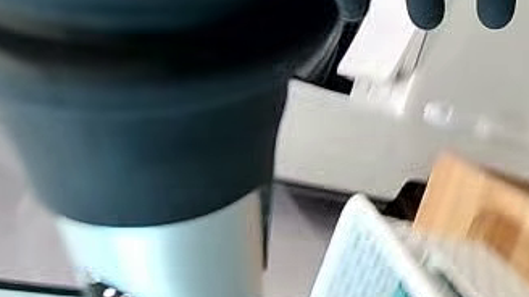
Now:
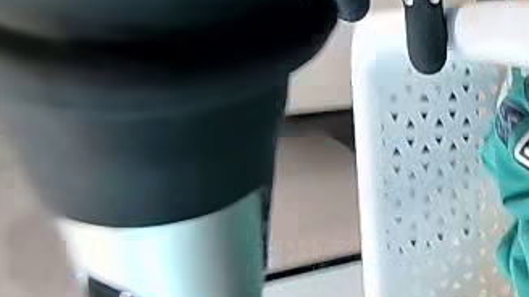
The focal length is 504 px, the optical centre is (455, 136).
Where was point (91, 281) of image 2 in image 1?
on the gripper
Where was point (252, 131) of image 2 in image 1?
on the gripper
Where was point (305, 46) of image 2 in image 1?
on the gripper
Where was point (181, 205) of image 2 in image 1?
on the gripper
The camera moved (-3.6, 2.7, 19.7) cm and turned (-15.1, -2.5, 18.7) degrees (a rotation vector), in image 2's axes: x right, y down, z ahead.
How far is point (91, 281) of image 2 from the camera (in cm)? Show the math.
Match in image 1: it moves with the camera, so can't triangulate
Depth ≈ 7.9 cm
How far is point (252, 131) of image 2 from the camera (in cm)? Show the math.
Match in image 1: it moves with the camera, so can't triangulate
Depth ≈ 7.4 cm
